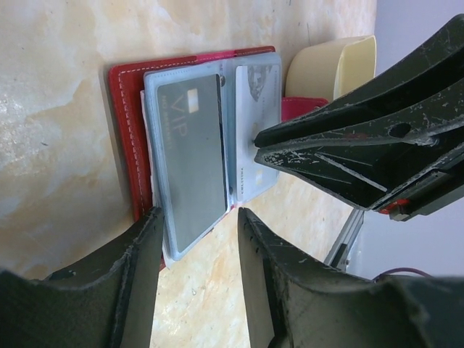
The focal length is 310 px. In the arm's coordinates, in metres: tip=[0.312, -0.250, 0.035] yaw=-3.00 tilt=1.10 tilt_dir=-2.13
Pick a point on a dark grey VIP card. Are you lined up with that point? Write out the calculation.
Dark grey VIP card: pixel (188, 98)
Where the gripper would land if lowered vertically: (177, 210)
Error right in the image ≈ 0.005 m
Error up in the image ≈ 0.055 m
Image right, in the arm's axes = (cos(yaw), sin(yaw)) = (cos(-3.00), sin(-3.00)) = (-0.990, -0.141)
Image up, in the arm's axes = (-sin(yaw), cos(yaw)) = (0.141, -0.990)
Move = error right * image right + error up * image up = 0.005 * (-0.990, -0.141) + 0.055 * (0.141, -0.990) = (0.003, -0.055) m
New position = tip + move = (0.312, -0.250) + (0.003, -0.055) = (0.315, -0.305) m
Distance to move = sqrt(0.003^2 + (-0.055)^2) = 0.055 m
Lined up (within 0.02 m)? 0.055 >= 0.02, so no
